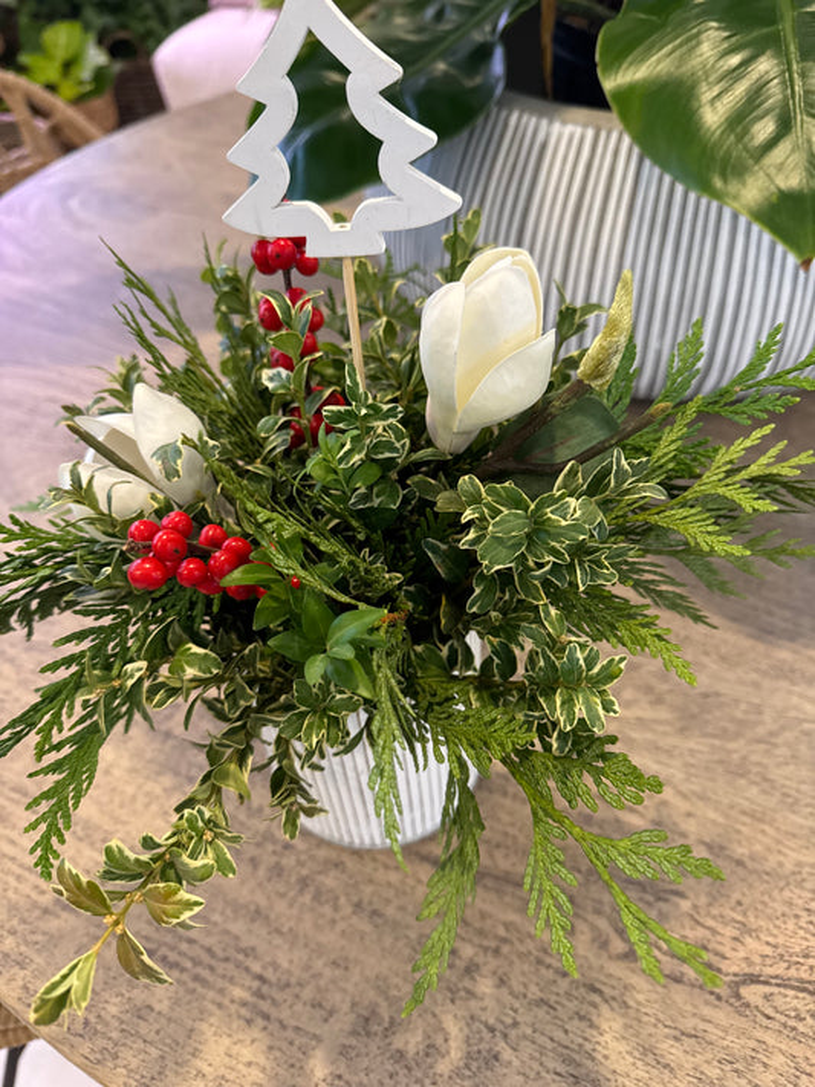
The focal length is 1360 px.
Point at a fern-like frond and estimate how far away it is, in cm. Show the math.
Pixel: (448, 884)
Opposite edges: (409, 1012), (464, 765)
Apparent size = √((464 - 409)² + (1012 - 765)²) = 253 px
Actual size ≈ 11.9 cm
Depth = focal length × actual size / apparent size = 1360 × 11.9 / 253 = 64.0 cm
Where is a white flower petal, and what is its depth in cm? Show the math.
Pixel: (442, 349)
Opposite edges: (439, 427), (444, 286)
Apparent size = √((444 - 439)² + (427 - 286)²) = 141 px
Actual size ≈ 6.4 cm
Depth = focal length × actual size / apparent size = 1360 × 6.4 / 141 = 61.7 cm
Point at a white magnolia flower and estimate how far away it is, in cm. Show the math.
Pixel: (483, 347)
Opposite edges: (453, 451), (513, 249)
Apparent size = √((513 - 453)² + (451 - 249)²) = 211 px
Actual size ≈ 9.7 cm
Depth = focal length × actual size / apparent size = 1360 × 9.7 / 211 = 62.5 cm
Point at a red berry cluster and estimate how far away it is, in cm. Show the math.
Pixel: (188, 557)
Opposite edges: (130, 543), (263, 590)
Apparent size = √((263 - 130)² + (590 - 543)²) = 141 px
Actual size ≈ 6.5 cm
Depth = focal length × actual size / apparent size = 1360 × 6.5 / 141 = 62.7 cm
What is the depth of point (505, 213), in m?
1.018
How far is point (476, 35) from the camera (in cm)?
101.0
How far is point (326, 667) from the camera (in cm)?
60.5
